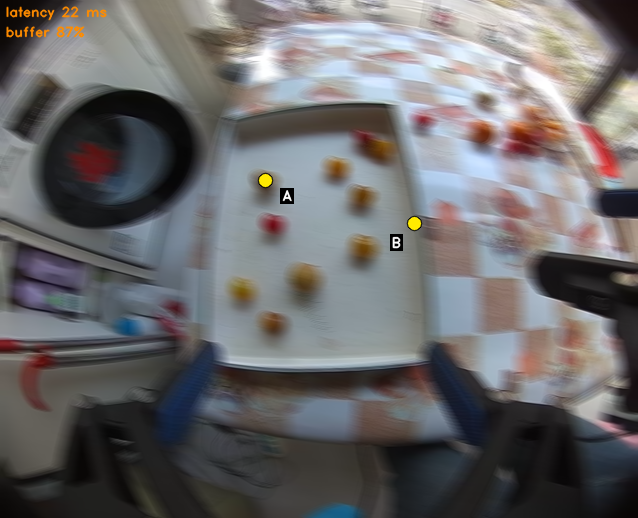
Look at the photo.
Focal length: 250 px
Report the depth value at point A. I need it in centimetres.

Around 24.6 cm.

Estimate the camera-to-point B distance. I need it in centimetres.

Around 22.9 cm.

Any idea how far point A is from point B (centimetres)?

Around 16.1 cm.

